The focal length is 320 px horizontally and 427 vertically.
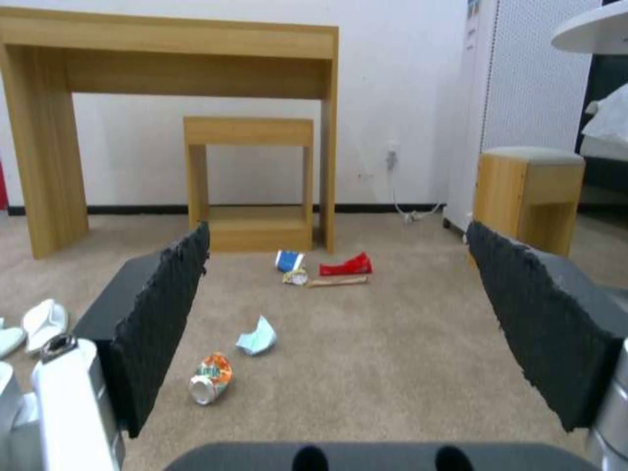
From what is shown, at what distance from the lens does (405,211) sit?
214.1 cm

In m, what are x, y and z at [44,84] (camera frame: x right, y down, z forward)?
(-1.208, -0.512, 1.381)

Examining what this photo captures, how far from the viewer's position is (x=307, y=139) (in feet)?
4.634

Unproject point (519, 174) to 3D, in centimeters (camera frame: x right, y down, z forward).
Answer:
(79.1, -17.8, 117.5)

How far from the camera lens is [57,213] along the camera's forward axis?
1.454 metres

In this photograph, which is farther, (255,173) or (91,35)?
(255,173)

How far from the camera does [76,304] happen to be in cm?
105.9

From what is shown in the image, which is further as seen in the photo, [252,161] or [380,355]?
[252,161]

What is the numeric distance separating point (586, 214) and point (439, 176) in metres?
1.169

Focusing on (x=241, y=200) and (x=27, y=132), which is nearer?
(x=27, y=132)

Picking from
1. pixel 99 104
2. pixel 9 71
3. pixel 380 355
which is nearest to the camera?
pixel 380 355

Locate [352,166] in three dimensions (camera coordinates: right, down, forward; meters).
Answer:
(0.257, -0.346, 2.052)

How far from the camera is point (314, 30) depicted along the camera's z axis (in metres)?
1.300

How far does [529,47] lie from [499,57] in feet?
0.449

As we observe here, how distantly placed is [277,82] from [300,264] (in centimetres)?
80.1

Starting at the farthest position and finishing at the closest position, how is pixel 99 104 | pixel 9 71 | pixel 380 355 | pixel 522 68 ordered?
1. pixel 99 104
2. pixel 522 68
3. pixel 9 71
4. pixel 380 355

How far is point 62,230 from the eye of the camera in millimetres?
1490

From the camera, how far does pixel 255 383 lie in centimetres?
77.6

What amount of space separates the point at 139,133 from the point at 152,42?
76.0 centimetres

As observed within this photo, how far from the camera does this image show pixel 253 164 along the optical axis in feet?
6.439

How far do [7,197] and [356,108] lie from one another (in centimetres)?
220.6

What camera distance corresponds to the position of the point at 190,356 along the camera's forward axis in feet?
2.783

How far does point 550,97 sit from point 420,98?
719 mm
